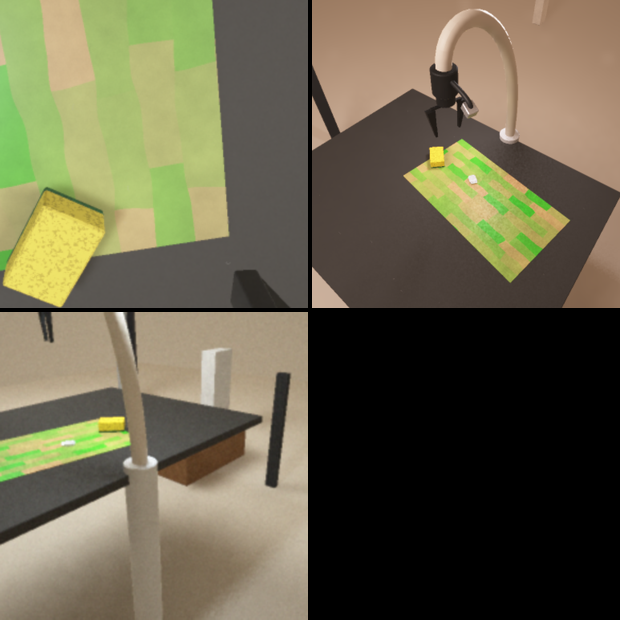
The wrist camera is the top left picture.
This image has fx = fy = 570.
* **3D dist point (241, 69) to the sponge near (54, 247):** 20.7 centimetres
* **camera proximity point (14, 40) vs point (271, 203):** point (14, 40)
* **point (164, 296) distance from lens:** 54.8 centimetres
